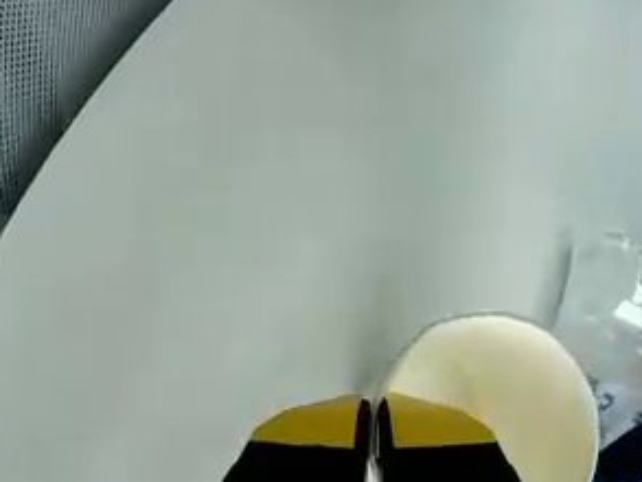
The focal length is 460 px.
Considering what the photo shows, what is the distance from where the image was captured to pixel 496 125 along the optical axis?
0.230 meters

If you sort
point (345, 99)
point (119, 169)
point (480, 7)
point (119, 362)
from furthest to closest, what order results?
point (480, 7), point (345, 99), point (119, 169), point (119, 362)

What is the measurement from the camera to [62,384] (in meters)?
0.177

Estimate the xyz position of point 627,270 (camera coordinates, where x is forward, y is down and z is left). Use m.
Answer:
(0.181, 0.017, -0.141)

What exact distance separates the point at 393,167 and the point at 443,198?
2.8cm

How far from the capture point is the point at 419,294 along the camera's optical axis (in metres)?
0.202

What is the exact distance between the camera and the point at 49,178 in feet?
0.662

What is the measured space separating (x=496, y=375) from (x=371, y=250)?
0.095 metres

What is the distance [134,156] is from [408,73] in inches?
5.87

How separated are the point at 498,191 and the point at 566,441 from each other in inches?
5.46

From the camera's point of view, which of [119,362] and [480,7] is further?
[480,7]

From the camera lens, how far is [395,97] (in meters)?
0.230

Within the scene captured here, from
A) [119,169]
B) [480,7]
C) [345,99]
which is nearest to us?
[119,169]

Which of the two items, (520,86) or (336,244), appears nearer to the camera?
(336,244)

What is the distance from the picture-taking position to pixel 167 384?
182 mm

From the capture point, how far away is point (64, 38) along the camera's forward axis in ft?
0.699

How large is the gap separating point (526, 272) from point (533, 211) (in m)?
0.033

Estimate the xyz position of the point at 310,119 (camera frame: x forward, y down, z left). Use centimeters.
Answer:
(22.2, -6.0, 0.6)

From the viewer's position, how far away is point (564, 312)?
0.201 m

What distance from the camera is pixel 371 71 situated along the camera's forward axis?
23.4 centimetres

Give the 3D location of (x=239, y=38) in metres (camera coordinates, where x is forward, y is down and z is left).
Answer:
(0.233, -0.109, 0.046)

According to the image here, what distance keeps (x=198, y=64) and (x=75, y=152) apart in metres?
0.079

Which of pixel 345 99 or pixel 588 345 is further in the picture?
pixel 345 99
